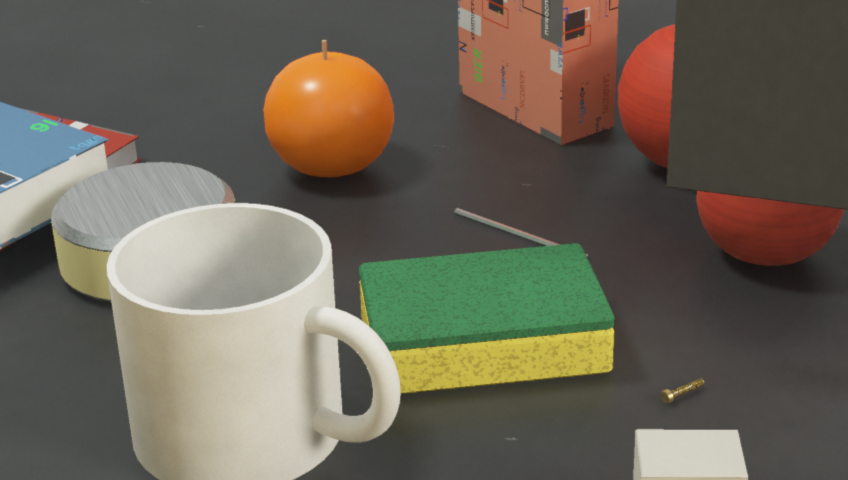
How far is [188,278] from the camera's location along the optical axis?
629mm

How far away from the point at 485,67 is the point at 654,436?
0.375 m

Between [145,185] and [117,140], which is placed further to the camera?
[117,140]

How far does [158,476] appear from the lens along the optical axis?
596 millimetres

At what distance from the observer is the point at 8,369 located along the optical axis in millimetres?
666

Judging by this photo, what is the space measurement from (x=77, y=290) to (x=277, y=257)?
0.134 metres

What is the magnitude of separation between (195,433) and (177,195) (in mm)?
181

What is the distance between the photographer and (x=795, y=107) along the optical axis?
0.586 m

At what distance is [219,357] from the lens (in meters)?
0.557

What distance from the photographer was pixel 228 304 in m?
0.641

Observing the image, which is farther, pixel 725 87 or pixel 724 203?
pixel 724 203

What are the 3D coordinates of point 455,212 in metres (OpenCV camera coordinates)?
(0.016, -0.014, 0.776)

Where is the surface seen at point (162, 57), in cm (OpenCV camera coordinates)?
(-16.3, -11.4, 96.9)

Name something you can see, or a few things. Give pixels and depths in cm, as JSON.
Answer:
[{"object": "mug", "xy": [238, 360], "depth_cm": 55.9}]

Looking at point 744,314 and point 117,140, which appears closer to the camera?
point 744,314

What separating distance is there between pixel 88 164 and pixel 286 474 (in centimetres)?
24.1

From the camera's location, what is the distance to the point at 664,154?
2.572 ft

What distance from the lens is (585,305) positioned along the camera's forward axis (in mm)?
644
